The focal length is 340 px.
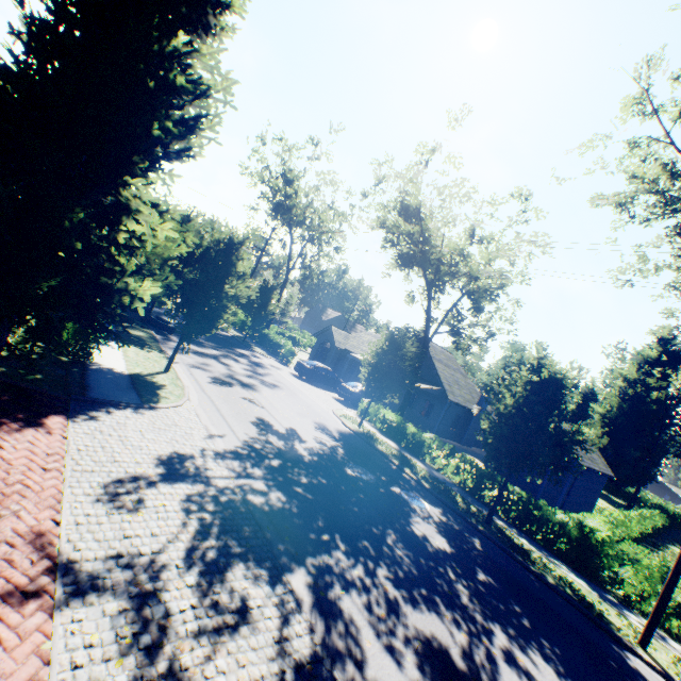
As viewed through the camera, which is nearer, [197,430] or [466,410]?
[197,430]

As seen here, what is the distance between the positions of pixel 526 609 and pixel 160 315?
20.7 metres

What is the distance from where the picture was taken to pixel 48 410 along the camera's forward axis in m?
7.46

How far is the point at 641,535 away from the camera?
24516 mm

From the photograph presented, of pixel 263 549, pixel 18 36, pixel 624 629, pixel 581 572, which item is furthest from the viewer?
pixel 581 572

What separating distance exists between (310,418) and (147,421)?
28.8 ft

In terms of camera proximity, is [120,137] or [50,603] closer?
[50,603]

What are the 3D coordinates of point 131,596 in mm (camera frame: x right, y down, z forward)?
(-2689, 3291, 4379)

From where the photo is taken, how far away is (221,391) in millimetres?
14664

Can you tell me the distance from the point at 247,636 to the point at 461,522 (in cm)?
1002

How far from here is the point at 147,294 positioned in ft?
27.2

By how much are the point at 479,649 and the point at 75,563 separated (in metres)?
6.97

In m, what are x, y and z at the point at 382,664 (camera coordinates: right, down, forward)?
(0.63, 4.85, 5.09)

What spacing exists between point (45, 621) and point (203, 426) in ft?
21.9

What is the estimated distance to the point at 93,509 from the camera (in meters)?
5.46

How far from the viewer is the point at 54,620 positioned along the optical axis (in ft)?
12.3

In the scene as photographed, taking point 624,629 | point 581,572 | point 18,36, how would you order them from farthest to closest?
point 581,572, point 624,629, point 18,36

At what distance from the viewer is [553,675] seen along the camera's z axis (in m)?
6.62

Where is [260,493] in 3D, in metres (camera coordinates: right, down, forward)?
(-1.92, 3.65, 8.13)

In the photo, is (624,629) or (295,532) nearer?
(295,532)

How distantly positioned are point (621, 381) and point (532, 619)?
5292 centimetres

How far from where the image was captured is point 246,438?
1086 centimetres

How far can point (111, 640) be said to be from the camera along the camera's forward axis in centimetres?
382
